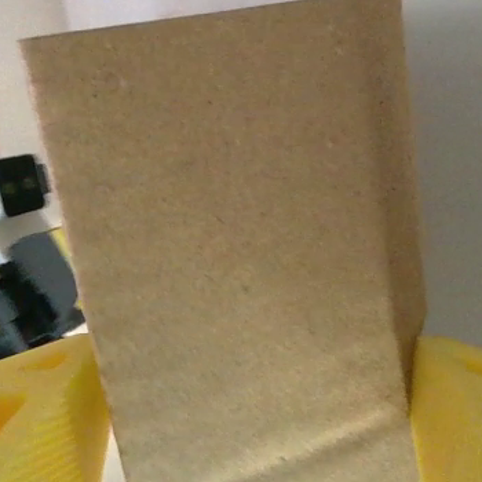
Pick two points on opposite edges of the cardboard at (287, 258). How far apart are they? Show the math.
Physical size ~ 5.3 cm
Edge pixels: (79, 288), (416, 240)
Size in pixels = sqrt((416 - 79)**2 + (288 - 240)**2) = 340 px
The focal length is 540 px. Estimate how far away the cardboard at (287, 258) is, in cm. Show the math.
Depth = focal length * physical size / size in pixels = 540 * 5.3 / 340 = 8.4 cm
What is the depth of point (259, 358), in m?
0.08
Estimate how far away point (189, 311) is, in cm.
8.0
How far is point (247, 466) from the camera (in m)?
0.09
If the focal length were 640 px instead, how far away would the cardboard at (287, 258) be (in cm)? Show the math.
Depth = focal length * physical size / size in pixels = 640 * 5.3 / 340 = 10.0 cm
